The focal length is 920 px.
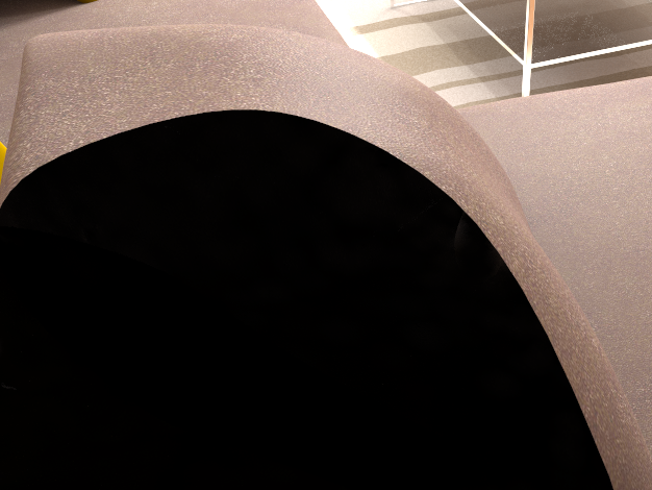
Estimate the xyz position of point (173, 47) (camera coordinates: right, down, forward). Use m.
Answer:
(-0.17, -0.22, 1.06)

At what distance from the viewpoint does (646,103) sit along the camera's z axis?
1.61 m

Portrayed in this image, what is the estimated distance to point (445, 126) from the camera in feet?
3.48

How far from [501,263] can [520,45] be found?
1.39m

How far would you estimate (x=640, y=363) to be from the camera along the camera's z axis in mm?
1084

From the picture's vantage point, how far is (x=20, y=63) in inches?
75.4

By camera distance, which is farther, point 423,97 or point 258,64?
point 423,97

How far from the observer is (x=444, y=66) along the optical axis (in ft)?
9.80

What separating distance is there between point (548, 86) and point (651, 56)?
40cm

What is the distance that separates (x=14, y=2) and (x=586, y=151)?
1439mm

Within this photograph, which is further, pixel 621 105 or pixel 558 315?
pixel 621 105

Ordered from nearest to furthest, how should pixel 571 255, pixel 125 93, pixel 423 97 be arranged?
1. pixel 125 93
2. pixel 423 97
3. pixel 571 255

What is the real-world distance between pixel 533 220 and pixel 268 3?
1.00 meters

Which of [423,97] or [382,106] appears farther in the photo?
[423,97]

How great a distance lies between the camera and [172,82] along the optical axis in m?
0.97

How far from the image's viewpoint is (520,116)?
1.60m

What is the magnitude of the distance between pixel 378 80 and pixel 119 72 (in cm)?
29

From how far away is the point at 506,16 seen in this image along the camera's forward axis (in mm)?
2639

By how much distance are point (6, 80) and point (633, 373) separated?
4.44 ft

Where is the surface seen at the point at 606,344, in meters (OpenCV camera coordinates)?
(0.34, 0.12, 1.11)

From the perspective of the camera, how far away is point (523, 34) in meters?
2.53

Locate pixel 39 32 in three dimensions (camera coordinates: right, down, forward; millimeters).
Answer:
(-617, -457, 2023)

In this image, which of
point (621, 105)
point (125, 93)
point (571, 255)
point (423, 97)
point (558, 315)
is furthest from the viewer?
point (621, 105)
